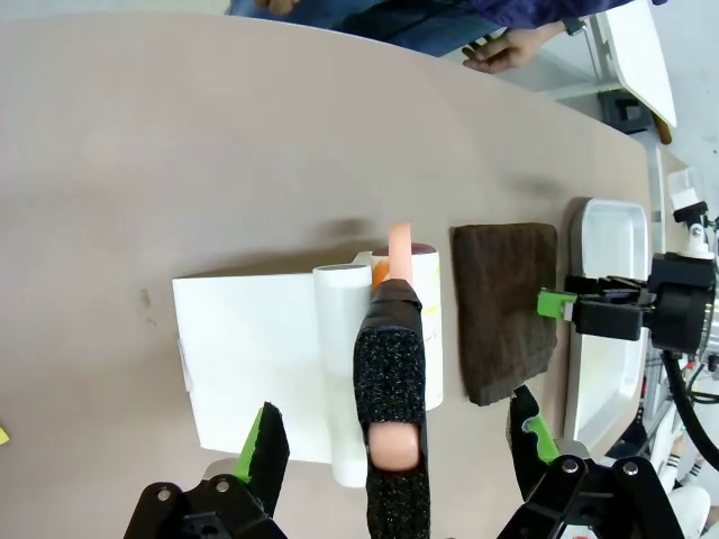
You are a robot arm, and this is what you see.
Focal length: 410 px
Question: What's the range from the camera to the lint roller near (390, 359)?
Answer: 11.3 centimeters.

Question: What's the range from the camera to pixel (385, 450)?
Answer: 11.5 centimeters.

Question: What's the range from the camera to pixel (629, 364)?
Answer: 64.1 centimeters.

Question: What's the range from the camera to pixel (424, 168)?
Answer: 31.4 centimeters.

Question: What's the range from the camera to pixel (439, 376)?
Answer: 26.2 centimeters.

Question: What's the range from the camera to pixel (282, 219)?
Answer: 24.9 centimeters.

